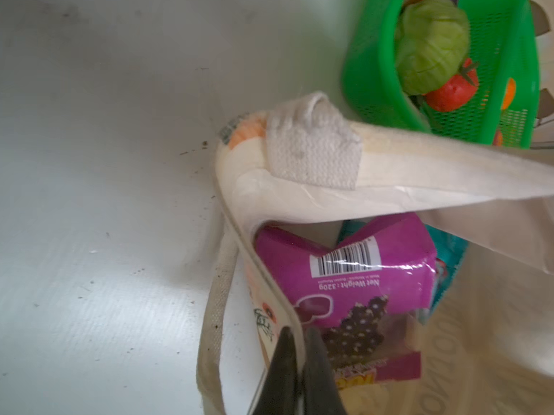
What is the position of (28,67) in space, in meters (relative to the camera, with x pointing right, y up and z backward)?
(-0.151, 0.080, -0.162)

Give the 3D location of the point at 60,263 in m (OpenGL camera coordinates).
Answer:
(-0.148, -0.036, -0.181)

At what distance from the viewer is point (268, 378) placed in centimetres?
6.9

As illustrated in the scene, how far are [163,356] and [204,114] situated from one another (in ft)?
0.67

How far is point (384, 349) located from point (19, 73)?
0.996ft

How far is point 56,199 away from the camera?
176mm

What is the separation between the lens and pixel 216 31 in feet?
0.70

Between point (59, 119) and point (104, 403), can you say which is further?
point (104, 403)

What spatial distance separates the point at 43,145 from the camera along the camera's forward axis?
0.17 meters

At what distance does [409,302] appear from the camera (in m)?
0.17

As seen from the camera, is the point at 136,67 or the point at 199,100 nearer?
the point at 136,67

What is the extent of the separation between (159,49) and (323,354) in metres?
0.22

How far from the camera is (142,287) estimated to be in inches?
8.27

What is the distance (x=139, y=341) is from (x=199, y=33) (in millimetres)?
246

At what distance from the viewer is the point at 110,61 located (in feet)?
0.59

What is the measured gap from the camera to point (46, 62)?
0.17 m

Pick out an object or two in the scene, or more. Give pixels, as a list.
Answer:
- teal mint packet (448, 266)
